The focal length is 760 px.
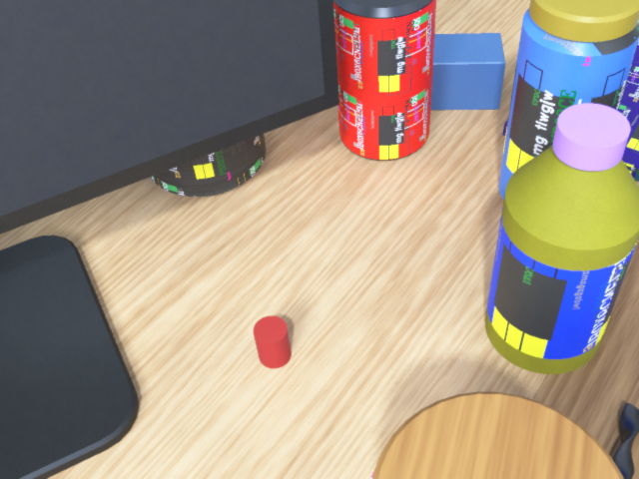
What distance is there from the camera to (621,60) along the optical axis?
1.305 ft

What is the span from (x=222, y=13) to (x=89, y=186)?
0.111 metres

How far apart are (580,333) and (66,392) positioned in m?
0.277

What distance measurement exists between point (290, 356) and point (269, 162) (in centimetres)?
17.1

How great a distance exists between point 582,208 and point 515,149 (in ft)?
0.443

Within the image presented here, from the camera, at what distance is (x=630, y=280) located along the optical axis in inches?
17.76

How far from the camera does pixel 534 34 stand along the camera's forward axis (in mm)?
404

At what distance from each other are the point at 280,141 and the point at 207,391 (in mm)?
215

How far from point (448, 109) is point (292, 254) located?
0.593ft

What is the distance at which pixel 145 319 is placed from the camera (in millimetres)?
459

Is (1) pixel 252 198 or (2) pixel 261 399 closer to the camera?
(2) pixel 261 399

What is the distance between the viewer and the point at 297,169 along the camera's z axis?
21.29 inches

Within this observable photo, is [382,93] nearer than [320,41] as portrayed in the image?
No

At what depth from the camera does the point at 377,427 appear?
1.312 feet

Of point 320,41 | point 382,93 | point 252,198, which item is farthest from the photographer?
point 252,198

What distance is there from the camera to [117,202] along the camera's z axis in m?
0.530

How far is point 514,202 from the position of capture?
0.354 meters

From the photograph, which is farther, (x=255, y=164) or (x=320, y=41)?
(x=255, y=164)

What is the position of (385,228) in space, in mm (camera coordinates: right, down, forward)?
(44, -8, 496)

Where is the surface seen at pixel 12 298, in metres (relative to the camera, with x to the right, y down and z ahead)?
(-0.189, 0.036, 0.464)

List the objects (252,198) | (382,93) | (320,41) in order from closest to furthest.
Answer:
(320,41), (382,93), (252,198)

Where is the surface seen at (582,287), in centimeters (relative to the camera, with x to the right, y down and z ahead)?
(12.4, 2.3, 35.6)

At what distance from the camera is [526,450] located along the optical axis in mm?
231
